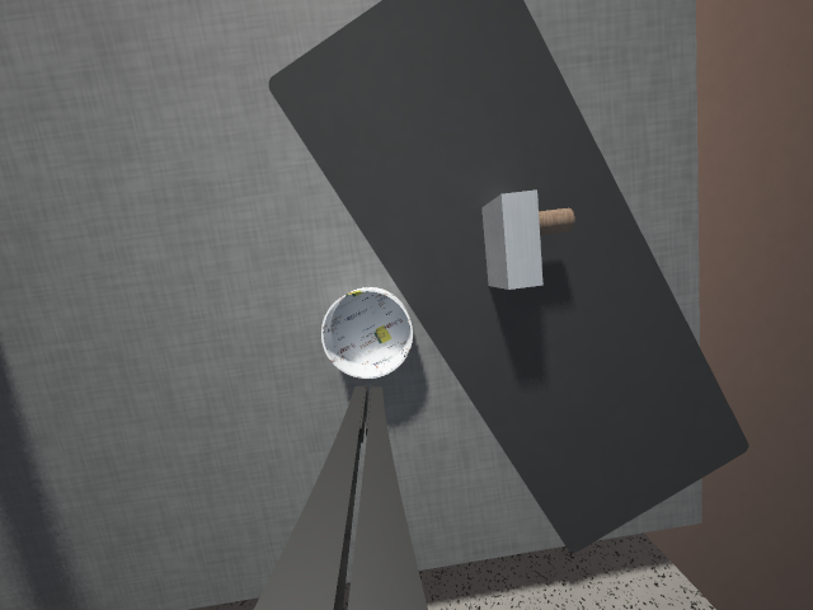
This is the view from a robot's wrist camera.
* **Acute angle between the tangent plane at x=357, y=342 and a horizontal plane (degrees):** 0
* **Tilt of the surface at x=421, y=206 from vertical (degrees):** 90
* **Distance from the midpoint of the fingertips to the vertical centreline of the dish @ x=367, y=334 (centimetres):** 2.8
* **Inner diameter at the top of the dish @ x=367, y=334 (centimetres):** 8.6
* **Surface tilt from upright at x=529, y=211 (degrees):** 90
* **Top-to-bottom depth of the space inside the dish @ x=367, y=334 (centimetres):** 3.3
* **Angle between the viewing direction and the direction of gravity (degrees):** 8
